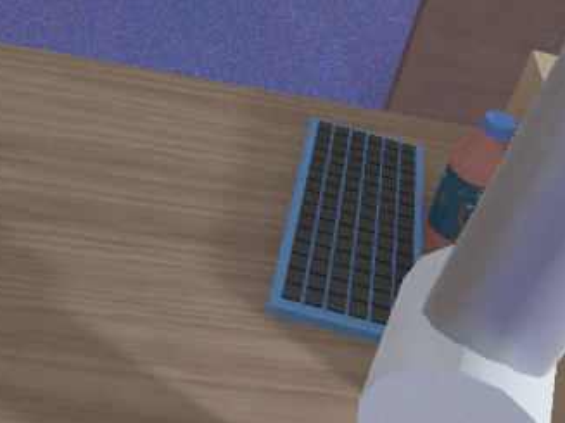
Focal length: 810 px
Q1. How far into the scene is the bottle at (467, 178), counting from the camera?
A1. It's about 74.1 centimeters away.

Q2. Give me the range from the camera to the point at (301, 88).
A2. Approximately 233.2 centimeters.

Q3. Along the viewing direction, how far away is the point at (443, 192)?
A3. The depth is 77.0 centimeters.

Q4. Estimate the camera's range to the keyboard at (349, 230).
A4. Around 75.9 centimeters.

